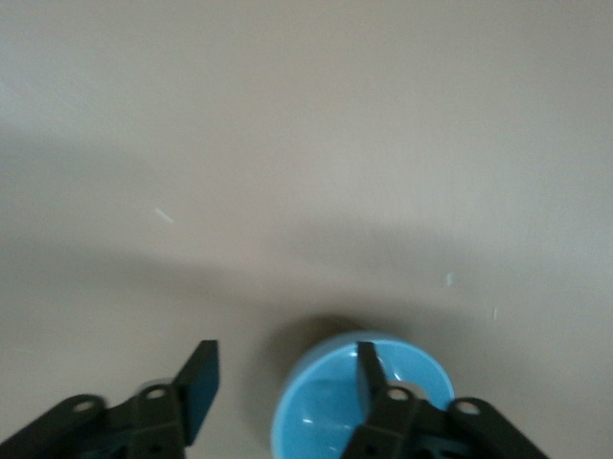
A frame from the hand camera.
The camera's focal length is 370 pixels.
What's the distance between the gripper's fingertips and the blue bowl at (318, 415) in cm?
12.6 centimeters away.

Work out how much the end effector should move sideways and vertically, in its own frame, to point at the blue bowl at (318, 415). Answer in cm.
Go 1.7 centimeters right and 7.9 centimeters down.

